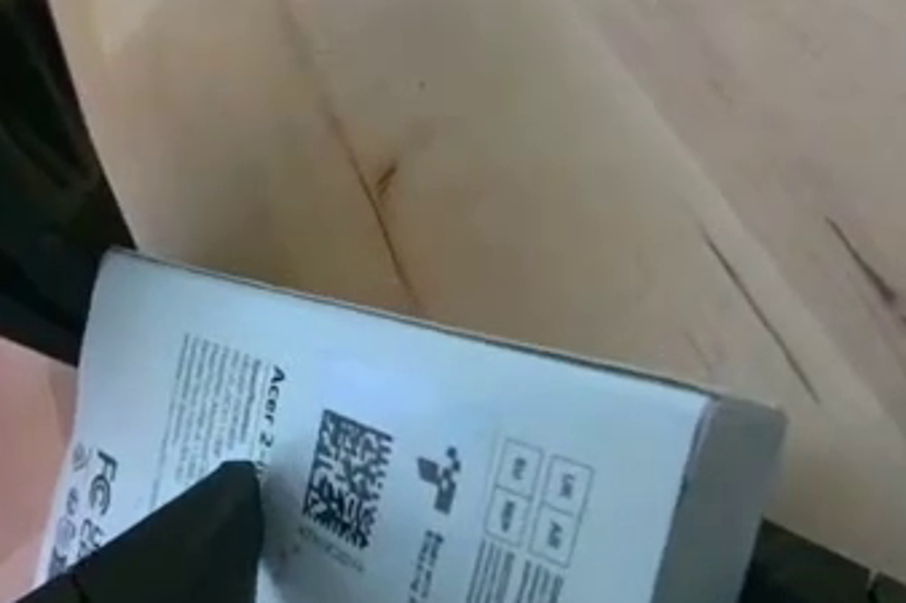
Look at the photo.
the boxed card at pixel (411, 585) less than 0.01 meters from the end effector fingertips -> no
